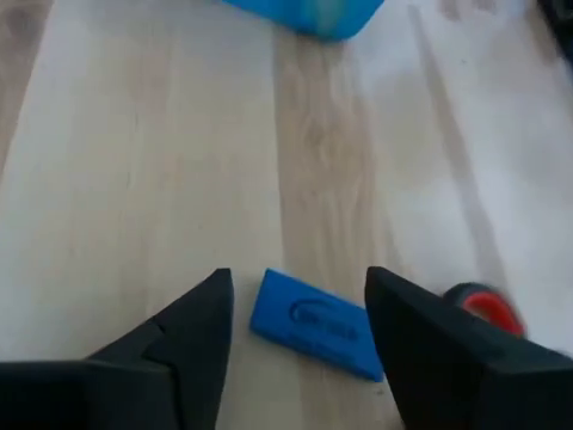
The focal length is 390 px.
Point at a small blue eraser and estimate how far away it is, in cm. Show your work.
Location: (303, 318)
Opposite edges: (312, 355), (335, 296)
Apparent span = √((335 - 312)² + (355 - 296)²) = 63 px
Actual span ≈ 2.1 cm
Depth = focal length × actual span / apparent span = 390 × 2.1 / 63 = 13.0 cm
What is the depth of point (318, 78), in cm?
17.9
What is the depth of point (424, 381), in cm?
7.5
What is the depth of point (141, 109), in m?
0.139
